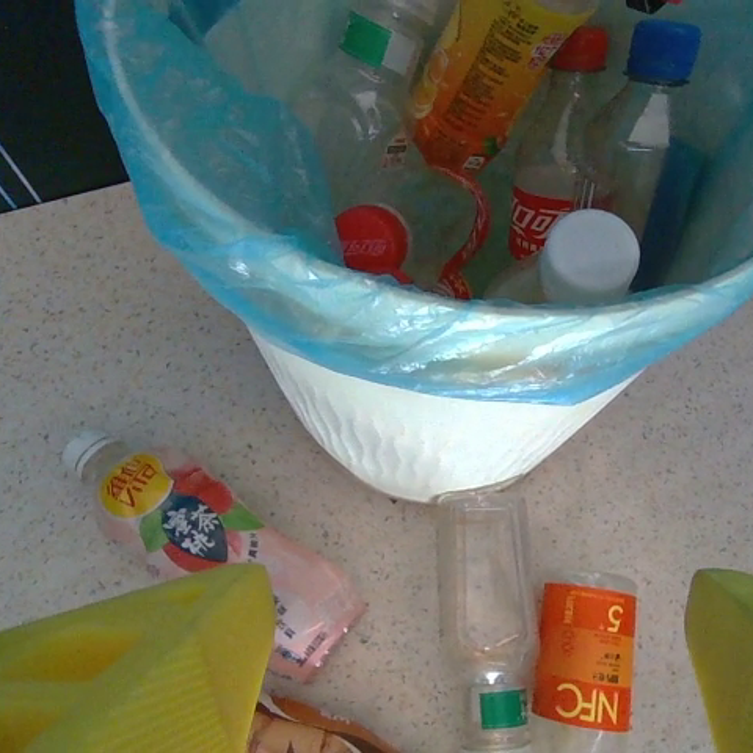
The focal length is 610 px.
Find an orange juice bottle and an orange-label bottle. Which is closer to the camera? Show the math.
Orange juice bottle: pixel (494, 47), depth ≈ 29.6 cm
Orange-label bottle: pixel (589, 623), depth ≈ 35.7 cm
Compare the depths: 29.6 < 35.7
Closer: orange juice bottle
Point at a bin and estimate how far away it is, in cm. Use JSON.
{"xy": [432, 392], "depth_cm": 19.0}
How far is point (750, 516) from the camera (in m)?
0.463
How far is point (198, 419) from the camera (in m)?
0.440
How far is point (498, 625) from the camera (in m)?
0.362
